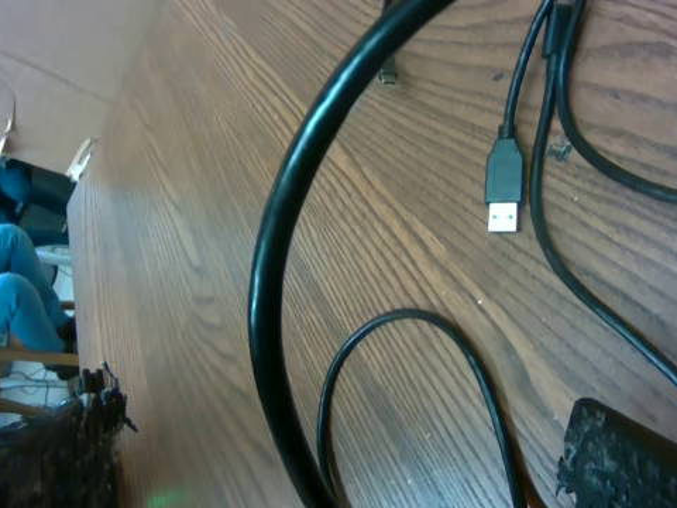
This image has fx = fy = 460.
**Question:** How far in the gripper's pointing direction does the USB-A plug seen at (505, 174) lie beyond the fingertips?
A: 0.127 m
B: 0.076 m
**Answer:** A

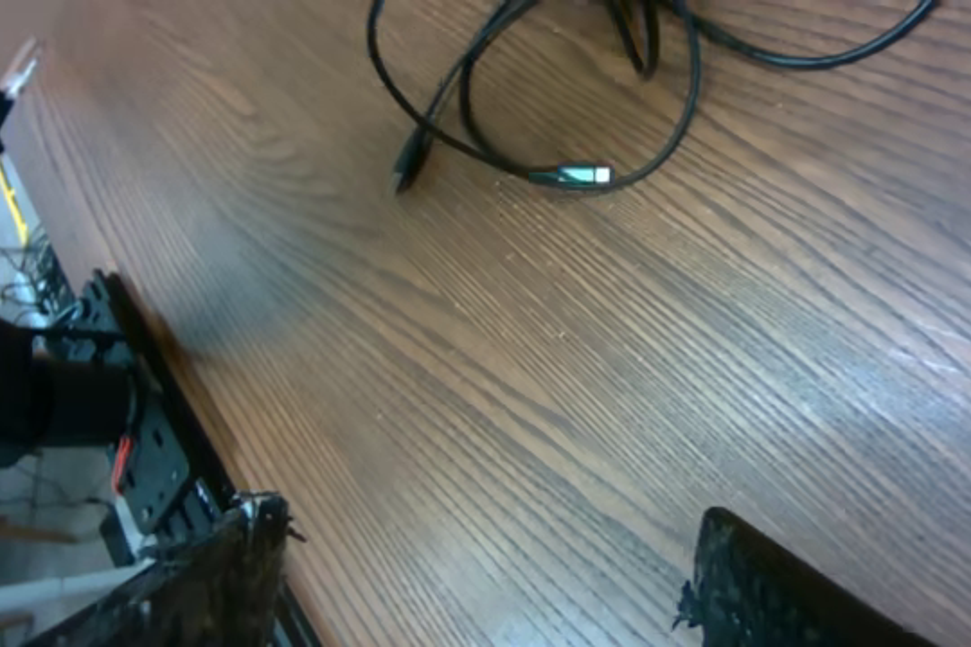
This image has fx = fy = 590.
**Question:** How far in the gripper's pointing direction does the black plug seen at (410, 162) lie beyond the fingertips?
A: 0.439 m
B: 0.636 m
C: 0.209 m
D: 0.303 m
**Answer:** D

